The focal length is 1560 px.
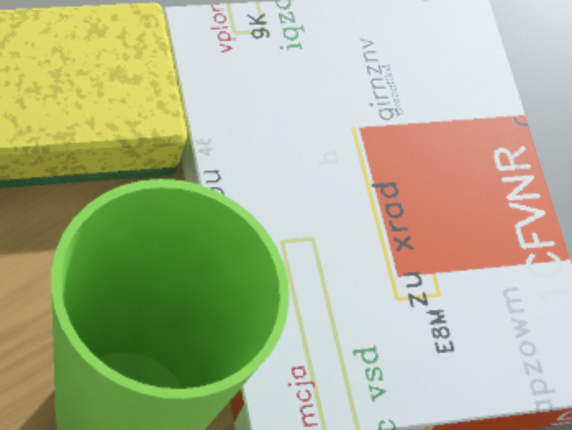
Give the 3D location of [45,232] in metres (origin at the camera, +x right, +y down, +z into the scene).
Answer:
(-0.095, 0.007, 0.608)

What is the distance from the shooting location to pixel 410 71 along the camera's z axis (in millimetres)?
655

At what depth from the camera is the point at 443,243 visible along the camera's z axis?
62.0 centimetres

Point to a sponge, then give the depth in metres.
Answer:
(48,97), 0.602 metres

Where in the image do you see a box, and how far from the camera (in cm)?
(387, 222), 61.9 cm

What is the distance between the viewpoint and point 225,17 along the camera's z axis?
25.51 inches

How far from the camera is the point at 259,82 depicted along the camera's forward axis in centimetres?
63.6

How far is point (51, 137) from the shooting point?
595mm

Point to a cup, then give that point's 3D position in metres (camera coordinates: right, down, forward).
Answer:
(158, 320), at (-0.047, 0.039, 0.567)

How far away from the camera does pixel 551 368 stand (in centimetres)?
60.4

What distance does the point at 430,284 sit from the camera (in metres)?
0.610

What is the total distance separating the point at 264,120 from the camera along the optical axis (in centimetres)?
62.8
